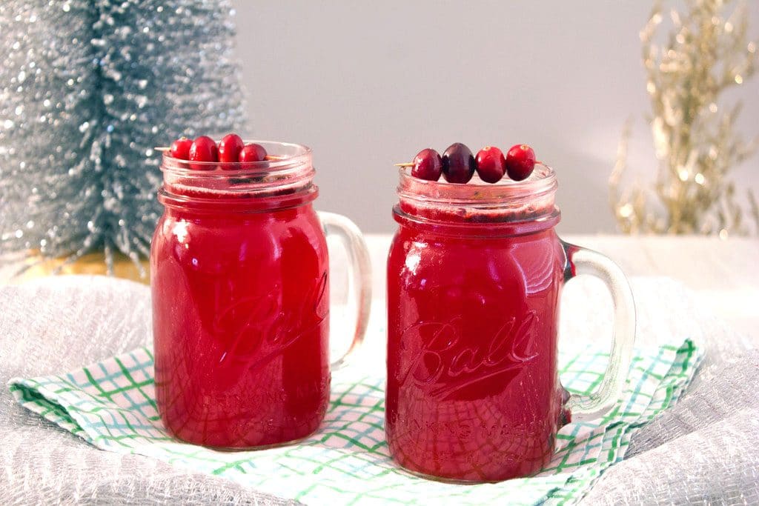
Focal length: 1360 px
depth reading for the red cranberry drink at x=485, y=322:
576 millimetres.
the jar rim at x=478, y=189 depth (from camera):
571 millimetres.
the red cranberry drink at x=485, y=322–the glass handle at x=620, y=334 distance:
72 millimetres.
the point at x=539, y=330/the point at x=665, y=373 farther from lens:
The point at x=665, y=373.
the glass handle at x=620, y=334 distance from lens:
610 millimetres.
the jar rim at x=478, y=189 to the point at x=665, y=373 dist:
180 millimetres.
